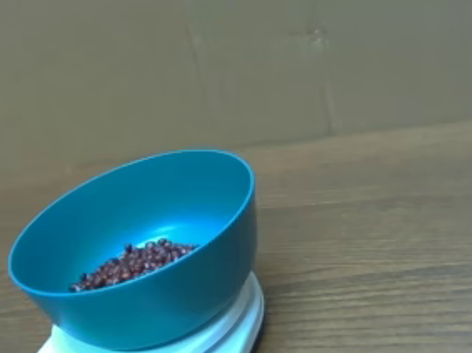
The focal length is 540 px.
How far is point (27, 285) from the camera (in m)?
0.341
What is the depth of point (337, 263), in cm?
42.0
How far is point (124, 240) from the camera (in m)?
0.433
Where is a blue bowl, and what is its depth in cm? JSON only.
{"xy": [177, 193], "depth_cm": 43.1}
